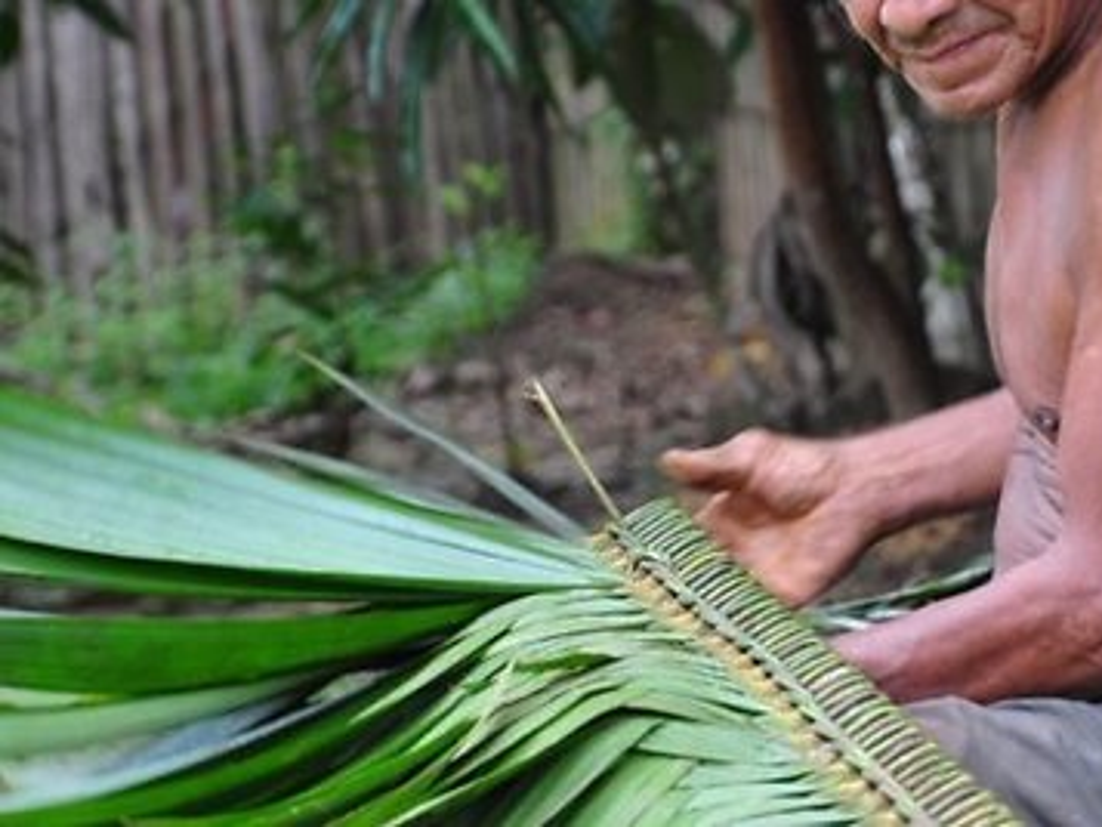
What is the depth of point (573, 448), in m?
2.45
